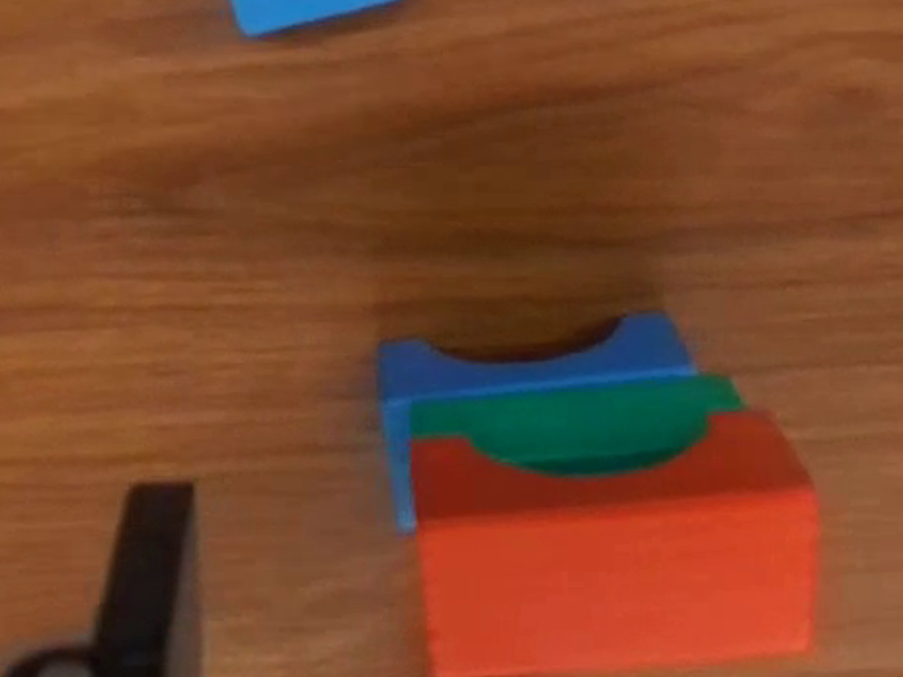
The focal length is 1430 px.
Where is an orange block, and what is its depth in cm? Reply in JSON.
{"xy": [630, 570], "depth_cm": 22.9}
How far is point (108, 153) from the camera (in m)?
0.290
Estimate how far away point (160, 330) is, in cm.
30.6
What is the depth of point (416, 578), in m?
0.331
